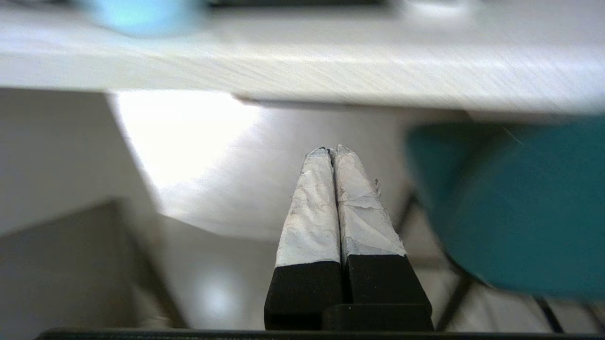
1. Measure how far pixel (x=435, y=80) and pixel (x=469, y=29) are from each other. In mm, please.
About 96 millimeters.
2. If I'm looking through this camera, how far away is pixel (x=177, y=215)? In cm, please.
About 131.8 centimeters.
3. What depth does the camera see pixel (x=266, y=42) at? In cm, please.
About 26.9 centimeters.
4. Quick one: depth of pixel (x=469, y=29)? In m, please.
About 0.302 meters.
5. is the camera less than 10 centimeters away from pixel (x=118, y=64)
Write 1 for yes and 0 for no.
0
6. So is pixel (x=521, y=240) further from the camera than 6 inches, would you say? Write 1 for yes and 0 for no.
1
